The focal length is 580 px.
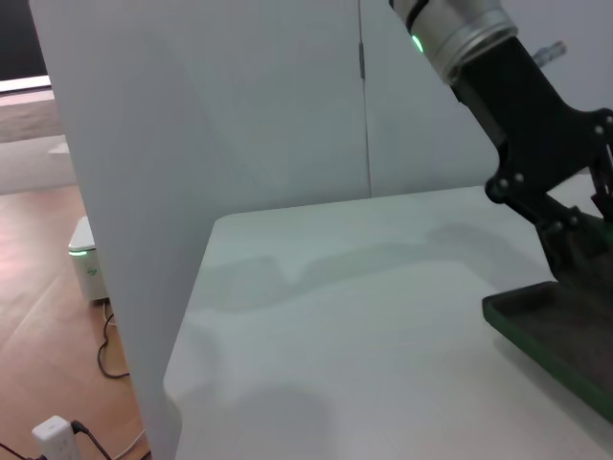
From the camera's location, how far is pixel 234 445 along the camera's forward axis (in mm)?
384

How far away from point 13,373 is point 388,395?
172.9cm

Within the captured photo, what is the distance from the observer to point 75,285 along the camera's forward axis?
2.331 metres

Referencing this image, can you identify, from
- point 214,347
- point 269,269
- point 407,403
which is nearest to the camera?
point 407,403

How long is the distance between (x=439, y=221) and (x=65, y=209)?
2.852 m

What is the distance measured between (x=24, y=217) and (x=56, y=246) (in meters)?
0.543

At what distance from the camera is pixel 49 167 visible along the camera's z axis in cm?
369.1

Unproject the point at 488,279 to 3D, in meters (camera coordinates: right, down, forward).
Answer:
(0.170, 0.046, 0.566)

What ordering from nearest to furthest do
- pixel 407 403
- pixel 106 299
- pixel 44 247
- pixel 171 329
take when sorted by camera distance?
pixel 407 403
pixel 171 329
pixel 106 299
pixel 44 247

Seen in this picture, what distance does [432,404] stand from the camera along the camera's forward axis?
1.336ft

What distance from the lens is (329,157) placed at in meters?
0.791

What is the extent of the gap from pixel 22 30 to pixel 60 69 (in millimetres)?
3545

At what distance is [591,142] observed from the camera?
388 mm

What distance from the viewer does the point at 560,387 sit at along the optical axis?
16.37 inches

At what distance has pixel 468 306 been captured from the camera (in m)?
0.523

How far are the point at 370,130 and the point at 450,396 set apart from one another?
0.446 m

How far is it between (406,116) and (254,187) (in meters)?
0.227

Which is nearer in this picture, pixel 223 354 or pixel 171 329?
pixel 223 354

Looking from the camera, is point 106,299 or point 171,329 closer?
point 171,329

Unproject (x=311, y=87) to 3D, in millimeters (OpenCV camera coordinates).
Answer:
(-2, -186, 750)

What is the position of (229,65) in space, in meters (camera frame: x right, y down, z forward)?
(-0.105, -0.209, 0.734)

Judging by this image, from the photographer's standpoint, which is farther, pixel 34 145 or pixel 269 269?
pixel 34 145

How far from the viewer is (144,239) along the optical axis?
0.820m
